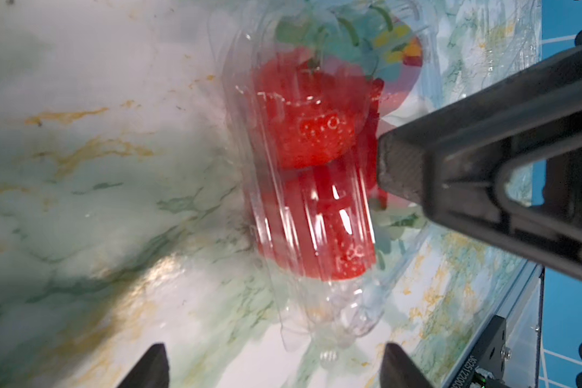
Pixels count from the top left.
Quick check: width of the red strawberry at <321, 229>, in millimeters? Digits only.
37

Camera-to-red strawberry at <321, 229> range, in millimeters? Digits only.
124

